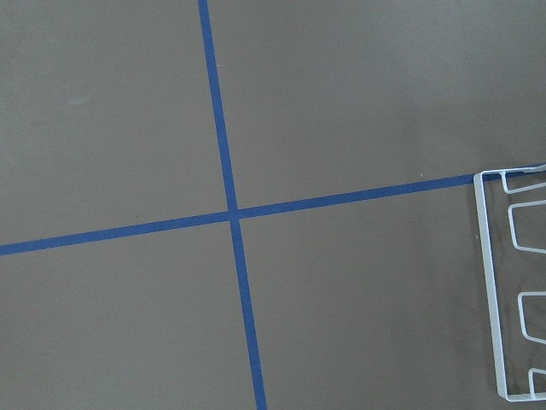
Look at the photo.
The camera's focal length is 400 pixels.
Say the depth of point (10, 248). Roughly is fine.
The z-distance from the camera to point (10, 248) is 0.40 m.
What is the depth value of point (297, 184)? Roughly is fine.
The depth at point (297, 184) is 0.42 m.
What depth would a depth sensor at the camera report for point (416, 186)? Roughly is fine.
In this image, the depth of point (416, 186) is roughly 0.42 m.
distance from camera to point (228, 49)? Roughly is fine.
The image puts point (228, 49) at a depth of 0.43 m.
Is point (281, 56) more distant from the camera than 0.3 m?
Yes
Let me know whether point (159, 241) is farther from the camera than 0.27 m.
Yes
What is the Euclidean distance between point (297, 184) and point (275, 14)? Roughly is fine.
The direct distance between point (297, 184) and point (275, 14) works out to 0.19 m.
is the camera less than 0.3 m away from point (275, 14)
No
